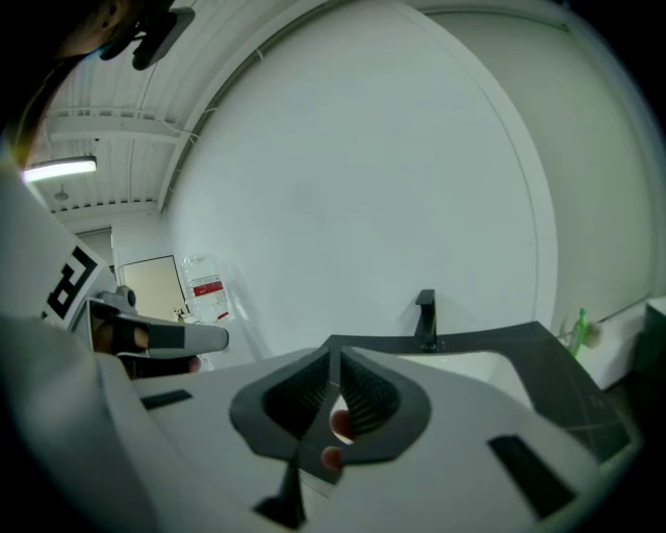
**Question:** How far apart are the surface at (417,138) and the surface at (326,154) in real space, point to point?
**Answer:** 30.8 cm

**Question:** What's the camera's distance to the surface at (417,138)?
**Answer:** 35.7 cm

**Question:** In this photo, does the surface at (471,301) lie less than 17 cm from the point the shot was taken from?
**Answer:** no

**Question:** I want to know how far the surface at (283,221) is from the surface at (389,168).
**Answer:** 45.1 cm

**Question:** I'm trying to tell which is farther from the camera, the surface at (325,293) or the surface at (389,168).
**Answer:** the surface at (325,293)

**Question:** Guess how far the surface at (283,221) is from the lens.
**Answer:** 62.8 cm

**Question:** Roughly how far is the surface at (398,228) from the surface at (325,293) in the actual scene?
**Answer:** 35.3 cm

